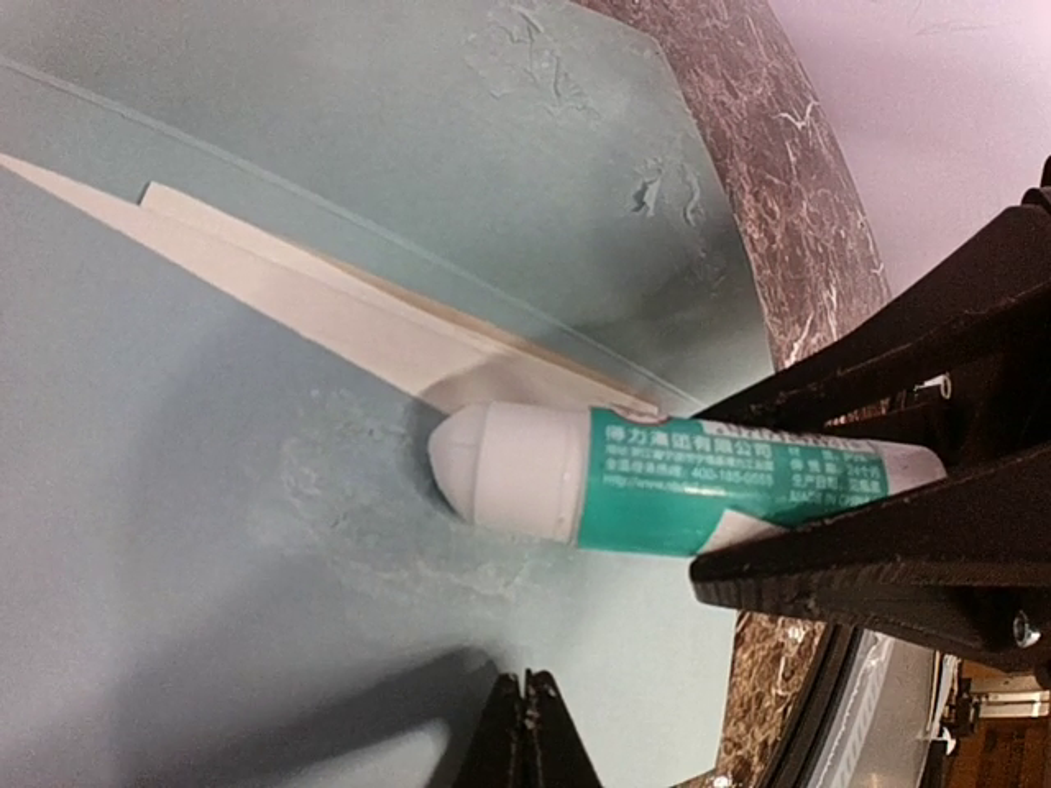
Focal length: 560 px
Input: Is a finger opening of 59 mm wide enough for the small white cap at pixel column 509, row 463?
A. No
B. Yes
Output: B
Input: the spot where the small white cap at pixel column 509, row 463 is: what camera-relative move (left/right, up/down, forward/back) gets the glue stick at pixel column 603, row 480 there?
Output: left 13 mm, up 2 mm and forward 2 mm
